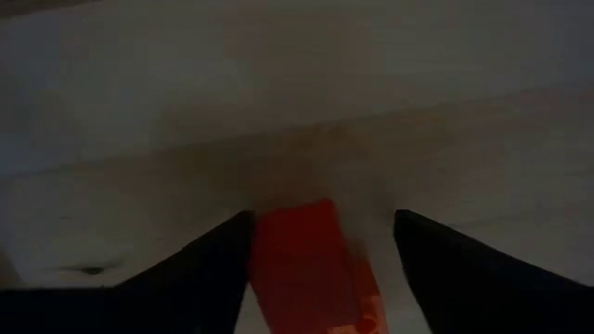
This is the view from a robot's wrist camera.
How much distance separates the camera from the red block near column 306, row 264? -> Around 8.8 cm
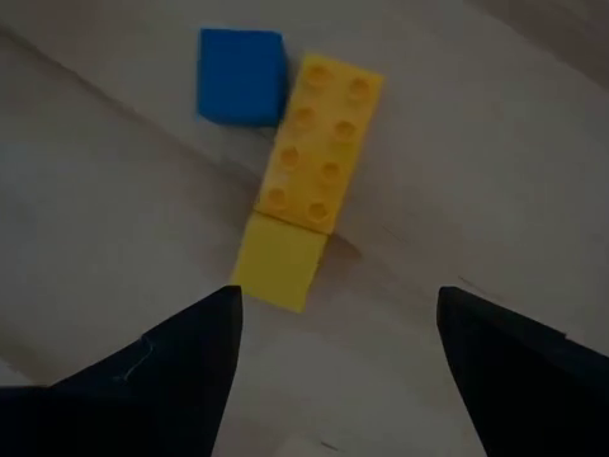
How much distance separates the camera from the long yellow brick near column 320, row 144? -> Around 15.8 cm
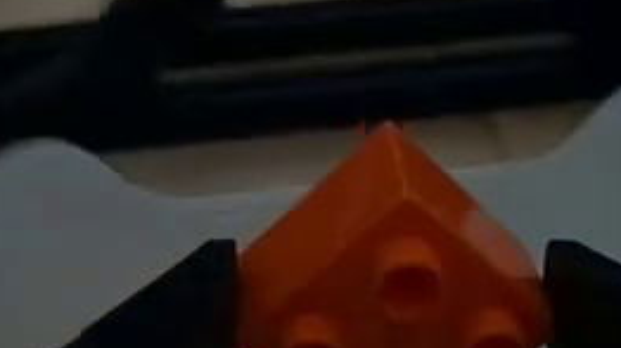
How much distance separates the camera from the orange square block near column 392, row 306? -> Around 9.4 cm
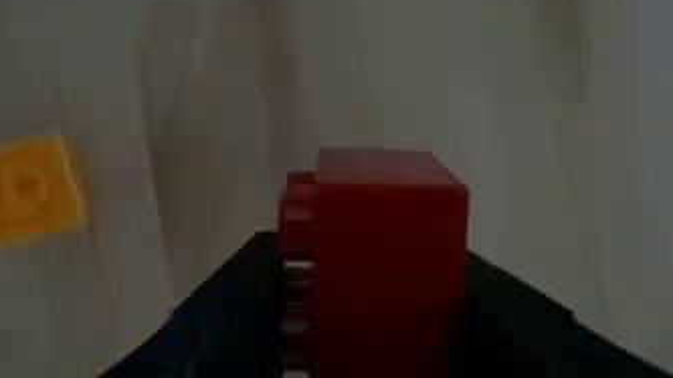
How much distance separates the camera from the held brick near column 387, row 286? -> Around 8.4 cm
